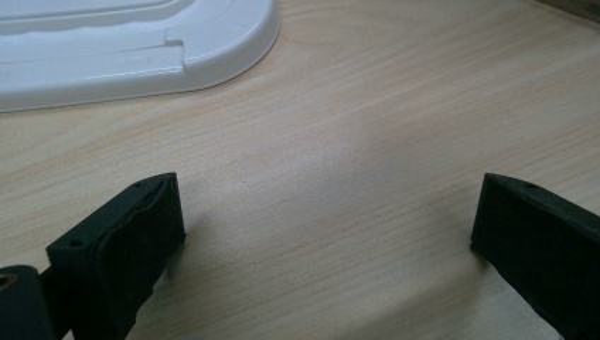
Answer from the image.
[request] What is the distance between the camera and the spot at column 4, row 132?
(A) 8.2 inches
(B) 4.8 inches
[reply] B
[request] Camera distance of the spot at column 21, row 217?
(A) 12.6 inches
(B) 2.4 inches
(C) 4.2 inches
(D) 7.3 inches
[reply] C
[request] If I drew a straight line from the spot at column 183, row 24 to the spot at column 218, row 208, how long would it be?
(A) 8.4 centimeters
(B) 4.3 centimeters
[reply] A
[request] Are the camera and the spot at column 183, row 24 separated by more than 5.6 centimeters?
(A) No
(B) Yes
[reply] B
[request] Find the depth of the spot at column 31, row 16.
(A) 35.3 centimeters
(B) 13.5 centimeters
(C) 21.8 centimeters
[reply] B
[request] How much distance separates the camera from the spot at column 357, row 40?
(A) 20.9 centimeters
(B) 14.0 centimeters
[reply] B
